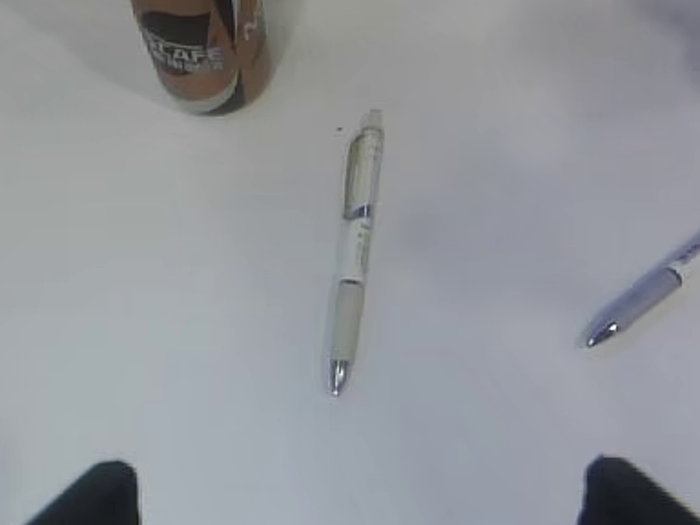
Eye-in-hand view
What's the distance to point (x=626, y=423) from the camera position?
A) 41 centimetres
B) 65 centimetres
A
What's the distance to point (x=113, y=354) from the camera position?
A) 42 centimetres
B) 22 centimetres
C) 12 centimetres
D) 80 centimetres
A
What's the distance to point (x=540, y=216) from the camera position?
A) 21 centimetres
B) 44 centimetres
B
What's the distance to point (x=35, y=66) from the camera position?
A) 27 centimetres
B) 47 centimetres
B
What's the distance to point (x=292, y=239) from the camera position?
A) 96 centimetres
B) 44 centimetres
C) 65 centimetres
D) 142 centimetres
B
What's the distance to point (x=321, y=436) from the camera position?
A) 117 centimetres
B) 69 centimetres
C) 199 centimetres
D) 41 centimetres
D
What's the distance from my viewpoint to point (x=28, y=35)?
A) 23 centimetres
B) 48 centimetres
B
